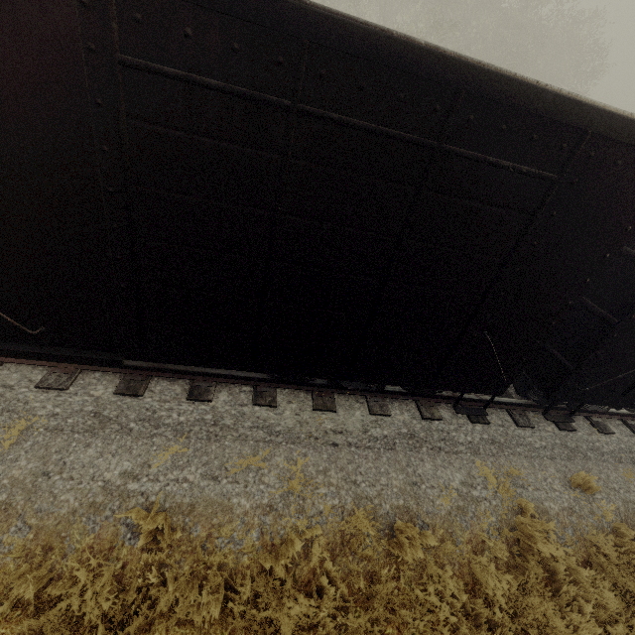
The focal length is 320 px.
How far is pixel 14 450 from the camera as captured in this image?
13.2 ft

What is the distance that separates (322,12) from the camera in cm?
226

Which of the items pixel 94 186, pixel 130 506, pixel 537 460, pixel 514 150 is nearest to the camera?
pixel 94 186

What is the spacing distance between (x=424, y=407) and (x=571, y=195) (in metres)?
4.11

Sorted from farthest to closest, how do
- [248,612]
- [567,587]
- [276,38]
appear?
[567,587]
[248,612]
[276,38]

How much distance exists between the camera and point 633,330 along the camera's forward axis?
4.54 metres

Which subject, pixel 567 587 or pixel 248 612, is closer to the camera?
pixel 248 612

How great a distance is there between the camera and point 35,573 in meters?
3.37

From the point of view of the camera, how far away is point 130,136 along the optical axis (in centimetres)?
262

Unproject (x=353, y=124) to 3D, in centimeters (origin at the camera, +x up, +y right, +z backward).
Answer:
(163, 31, -269)

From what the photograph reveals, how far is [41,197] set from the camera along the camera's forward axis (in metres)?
2.80

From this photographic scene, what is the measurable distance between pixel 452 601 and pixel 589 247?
4.64m

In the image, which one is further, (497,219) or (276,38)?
(497,219)

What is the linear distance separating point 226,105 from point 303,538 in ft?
15.8

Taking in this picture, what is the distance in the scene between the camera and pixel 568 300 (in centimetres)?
409

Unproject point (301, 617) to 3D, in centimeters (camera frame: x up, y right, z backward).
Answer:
(-330, -18, -349)

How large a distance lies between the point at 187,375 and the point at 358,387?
2.90 metres

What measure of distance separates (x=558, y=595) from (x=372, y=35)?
22.8 feet

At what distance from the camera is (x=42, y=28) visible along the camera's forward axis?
219cm

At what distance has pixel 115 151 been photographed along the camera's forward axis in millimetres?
2672

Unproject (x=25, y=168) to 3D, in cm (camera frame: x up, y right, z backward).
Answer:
(125, -245, -266)

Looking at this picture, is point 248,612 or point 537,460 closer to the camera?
point 248,612

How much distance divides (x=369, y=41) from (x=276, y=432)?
482cm
